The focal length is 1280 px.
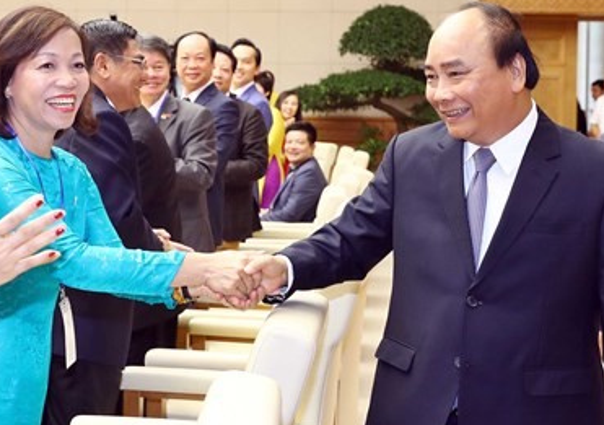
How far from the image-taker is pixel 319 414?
3110 mm

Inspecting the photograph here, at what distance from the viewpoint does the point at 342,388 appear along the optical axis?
3.98 metres

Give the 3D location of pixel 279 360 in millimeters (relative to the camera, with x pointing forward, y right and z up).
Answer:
(2165, -39, -249)

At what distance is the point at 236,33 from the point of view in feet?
47.9

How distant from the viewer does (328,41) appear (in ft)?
47.7

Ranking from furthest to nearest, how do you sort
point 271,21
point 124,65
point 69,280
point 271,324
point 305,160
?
point 271,21, point 305,160, point 124,65, point 69,280, point 271,324

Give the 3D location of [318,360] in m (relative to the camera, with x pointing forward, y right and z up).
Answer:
(2.79, 0.03, -0.32)

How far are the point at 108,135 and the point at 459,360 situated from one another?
157cm

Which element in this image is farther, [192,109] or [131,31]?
[192,109]

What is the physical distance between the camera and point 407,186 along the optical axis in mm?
2646

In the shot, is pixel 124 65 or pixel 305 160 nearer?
pixel 124 65

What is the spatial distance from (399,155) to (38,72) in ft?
2.60

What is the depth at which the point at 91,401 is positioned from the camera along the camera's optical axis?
3.53 metres

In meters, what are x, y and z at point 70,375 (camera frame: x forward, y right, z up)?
(3.53, -0.64, -0.45)

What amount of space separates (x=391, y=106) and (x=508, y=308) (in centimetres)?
1115

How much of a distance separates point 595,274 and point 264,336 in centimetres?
71

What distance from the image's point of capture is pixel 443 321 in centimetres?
250

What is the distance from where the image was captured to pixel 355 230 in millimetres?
2763

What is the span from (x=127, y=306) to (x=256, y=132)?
3.37 meters

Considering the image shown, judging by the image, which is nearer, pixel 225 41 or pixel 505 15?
pixel 505 15

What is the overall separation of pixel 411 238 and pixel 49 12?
94 centimetres

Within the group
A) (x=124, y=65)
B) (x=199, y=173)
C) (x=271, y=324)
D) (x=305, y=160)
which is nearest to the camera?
(x=271, y=324)

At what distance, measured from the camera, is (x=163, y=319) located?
14.7 ft
